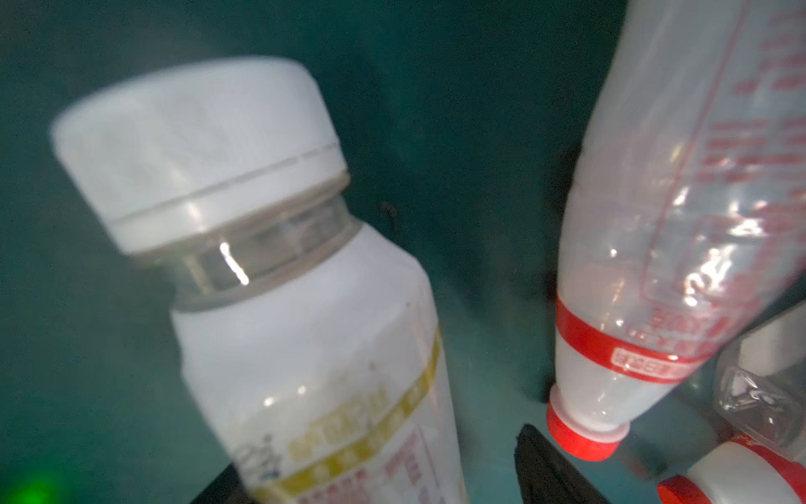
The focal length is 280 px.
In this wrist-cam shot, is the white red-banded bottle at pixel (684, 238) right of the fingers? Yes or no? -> Yes
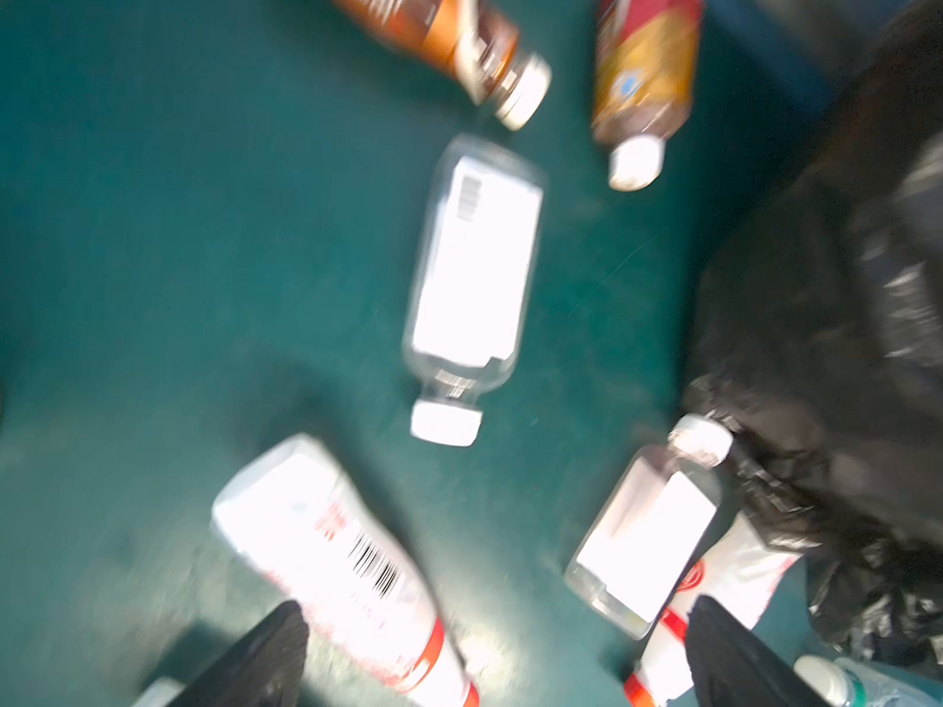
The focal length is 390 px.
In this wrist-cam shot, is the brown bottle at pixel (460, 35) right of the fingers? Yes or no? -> No
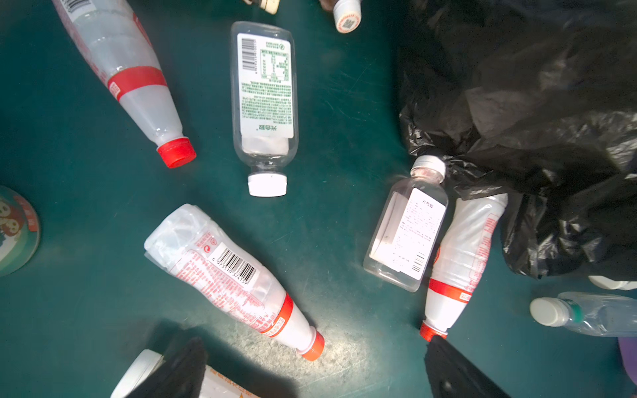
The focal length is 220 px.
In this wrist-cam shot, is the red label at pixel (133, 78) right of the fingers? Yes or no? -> No
